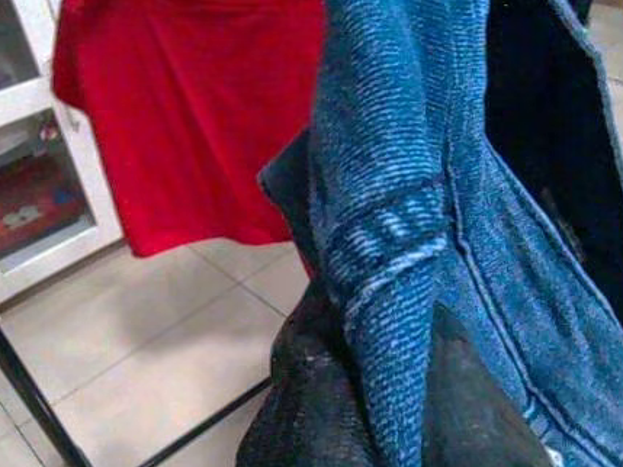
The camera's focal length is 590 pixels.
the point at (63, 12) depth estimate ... 69.2 centimeters
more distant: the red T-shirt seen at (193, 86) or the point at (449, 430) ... the red T-shirt seen at (193, 86)
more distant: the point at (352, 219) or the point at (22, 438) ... the point at (22, 438)
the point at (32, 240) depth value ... 136.3 centimeters
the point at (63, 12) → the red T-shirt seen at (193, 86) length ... 16.3 centimeters
